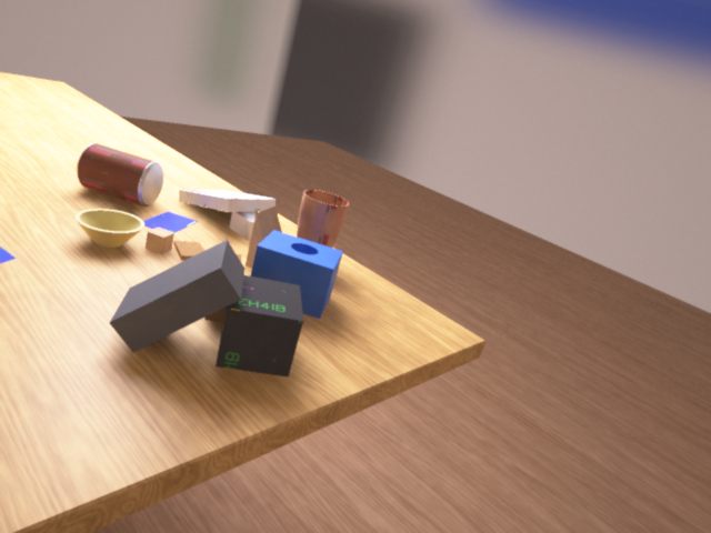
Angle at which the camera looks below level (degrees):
20
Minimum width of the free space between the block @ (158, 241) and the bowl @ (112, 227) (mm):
7
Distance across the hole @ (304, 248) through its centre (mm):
36
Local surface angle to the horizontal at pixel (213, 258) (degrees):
41
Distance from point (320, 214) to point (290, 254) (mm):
141
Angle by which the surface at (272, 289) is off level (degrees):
0
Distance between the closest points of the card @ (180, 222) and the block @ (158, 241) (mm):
44
